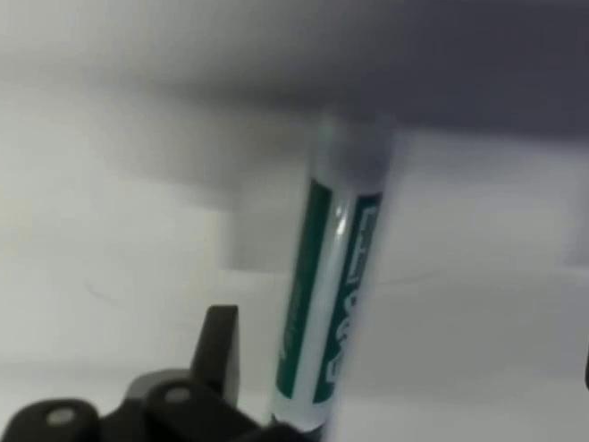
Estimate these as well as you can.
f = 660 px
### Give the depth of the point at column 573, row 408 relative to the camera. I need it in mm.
219

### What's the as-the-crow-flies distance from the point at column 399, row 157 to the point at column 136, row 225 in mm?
74

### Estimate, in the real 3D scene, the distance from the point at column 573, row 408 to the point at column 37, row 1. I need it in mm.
202

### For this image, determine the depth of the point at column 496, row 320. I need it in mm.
201

